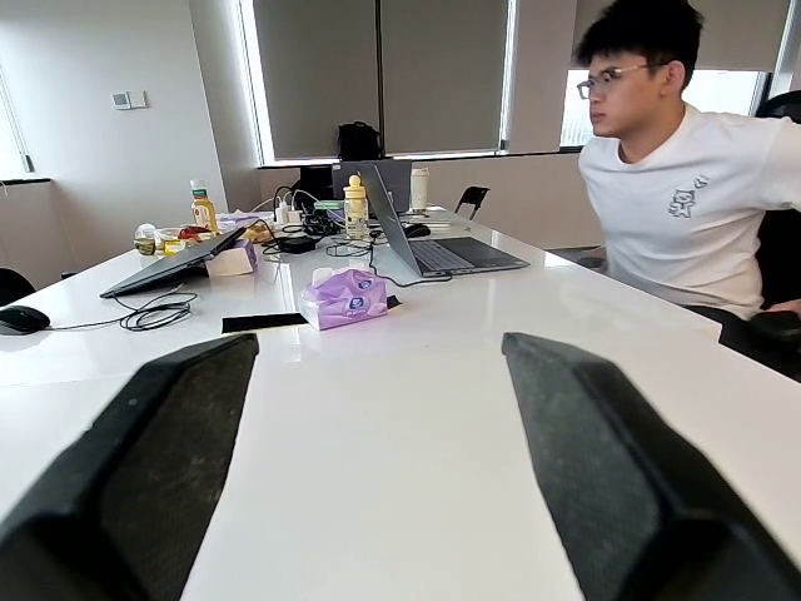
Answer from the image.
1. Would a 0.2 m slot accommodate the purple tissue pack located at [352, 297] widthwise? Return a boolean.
True
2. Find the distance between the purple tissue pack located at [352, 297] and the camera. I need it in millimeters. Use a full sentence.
The estimated depth of the purple tissue pack located at [352, 297] from the camera is 570 mm.
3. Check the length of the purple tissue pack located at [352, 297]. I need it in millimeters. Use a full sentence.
Along its longest axis, the purple tissue pack located at [352, 297] measures 135 mm.
